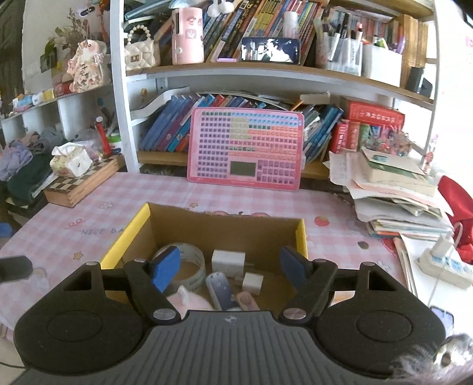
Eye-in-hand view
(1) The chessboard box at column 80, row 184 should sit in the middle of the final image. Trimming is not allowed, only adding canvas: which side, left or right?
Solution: left
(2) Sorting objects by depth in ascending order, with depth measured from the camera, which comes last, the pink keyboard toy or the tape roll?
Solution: the pink keyboard toy
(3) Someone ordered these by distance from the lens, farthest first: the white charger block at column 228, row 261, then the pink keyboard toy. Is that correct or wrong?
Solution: wrong
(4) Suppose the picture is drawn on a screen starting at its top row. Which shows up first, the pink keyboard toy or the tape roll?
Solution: the pink keyboard toy
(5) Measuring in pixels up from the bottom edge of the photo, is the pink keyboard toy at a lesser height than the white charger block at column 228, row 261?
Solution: no
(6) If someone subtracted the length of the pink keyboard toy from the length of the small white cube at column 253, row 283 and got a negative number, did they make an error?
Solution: no
